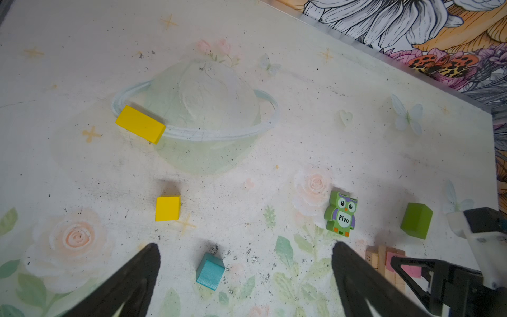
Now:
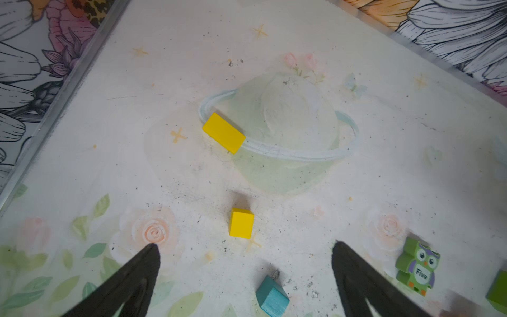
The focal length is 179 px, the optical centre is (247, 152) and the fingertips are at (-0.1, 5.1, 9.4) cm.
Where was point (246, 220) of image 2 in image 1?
[171, 204]
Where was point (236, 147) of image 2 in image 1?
[158, 137]
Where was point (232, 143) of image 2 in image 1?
[153, 133]
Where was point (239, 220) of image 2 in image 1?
[164, 206]
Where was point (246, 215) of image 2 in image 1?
[170, 200]
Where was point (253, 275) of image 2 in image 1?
[191, 255]
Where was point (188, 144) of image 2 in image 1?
[104, 142]
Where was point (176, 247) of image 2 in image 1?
[105, 246]
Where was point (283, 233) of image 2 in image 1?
[217, 210]
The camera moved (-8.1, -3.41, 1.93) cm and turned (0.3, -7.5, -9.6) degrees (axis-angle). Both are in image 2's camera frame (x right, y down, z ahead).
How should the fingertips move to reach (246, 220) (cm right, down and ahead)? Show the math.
Match in image 1: (171, 204)
Lens distortion: small
With the camera's turn undone = (171, 204) rotated by (-0.3, 7.5, 9.6) degrees = (190, 192)
Parallax in x = 190 - 246 = -56 px
Pixels from centre = 190 - 247 = -57 px
Depth = (focal length × move right - pixels from centre × move ahead) / parallax = (179 × (-8.1) - (-57) × 1.93) / (-56) = (-1449.9 - (-110.01)) / (-56) = -1339.89 / (-56) = 23.9 cm
Right of the camera ≈ -0.1 cm
Down from the camera ≈ 8.5 cm
From the fingertips = (right, down, depth) - fingertips = (-0.1, 8.5, 23.9) - (-0.1, 5.1, 9.4) = (0.0, 3.4, 14.5) cm
Between the fingers? no
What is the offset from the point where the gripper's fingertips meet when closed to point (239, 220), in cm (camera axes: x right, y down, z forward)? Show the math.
Match in image 1: (164, 206)
Lens distortion: small
With the camera's turn undone = (164, 206) rotated by (-0.3, 7.5, 9.6) degrees = (183, 192)
Parallax in x = 183 - 239 = -56 px
Pixels from centre = 183 - 247 = -64 px
Depth = (focal length × move right - pixels from centre × move ahead) / parallax = (179 × (-8.1) - (-64) × 1.93) / (-56) = (-1449.9 - (-123.52)) / (-56) = -1326.38 / (-56) = 23.7 cm
Right of the camera ≈ -1.0 cm
Down from the camera ≈ 8.5 cm
From the fingertips = (right, down, depth) - fingertips = (-1.0, 8.5, 23.7) - (-0.1, 5.1, 9.4) = (-0.9, 3.4, 14.3) cm
Between the fingers? no
